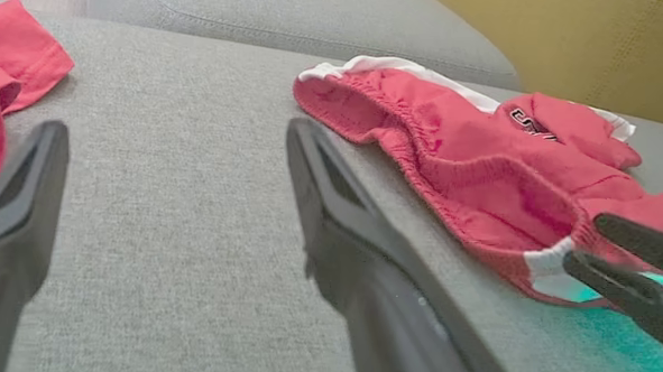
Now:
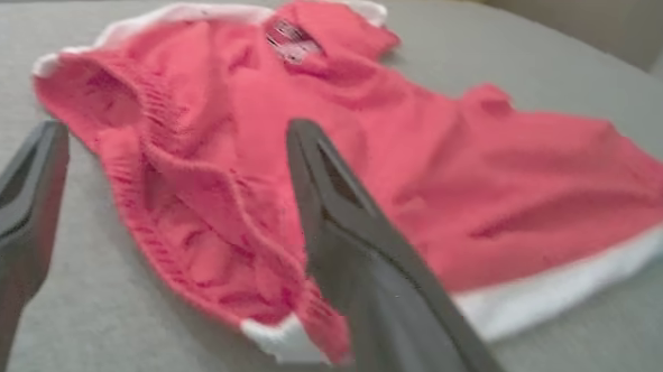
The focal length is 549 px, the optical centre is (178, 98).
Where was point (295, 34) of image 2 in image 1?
[531, 124]
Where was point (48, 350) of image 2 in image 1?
[317, 330]
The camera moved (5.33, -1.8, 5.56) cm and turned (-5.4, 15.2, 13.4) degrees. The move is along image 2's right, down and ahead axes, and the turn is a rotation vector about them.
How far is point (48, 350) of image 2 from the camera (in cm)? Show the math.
Match in image 1: (317, 330)
Lens distortion: small
Without the rotation = (317, 330) rotated by (5.4, -15.2, -13.4) degrees = (208, 244)
Shift in x = 208 − 48 = 160 px
Pixels from centre = 208 − 178 = 30 px
Depth = (focal length × move right − pixels from centre × move ahead) / shift = (549 × 5.33 − 30 × 5.56) / 160 = (2926.17 − 166.8) / 160 = 2759.37 / 160 = 17.2 cm
